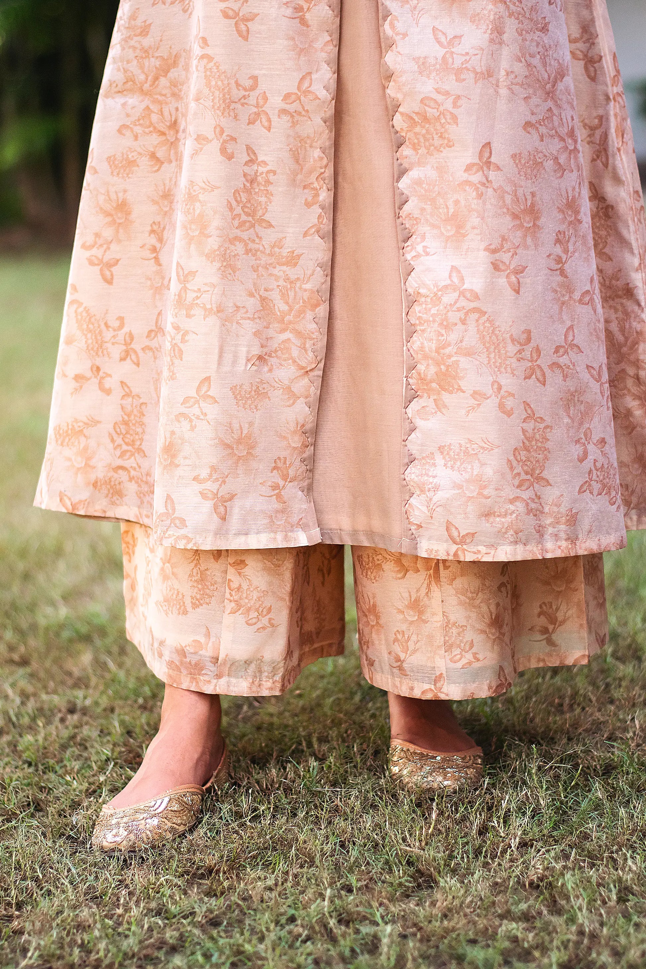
Quick one: depth of the sequined flat shoe @ (154,816) (meters)? A rough figure will do. Answer in JSON. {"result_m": 1.3}
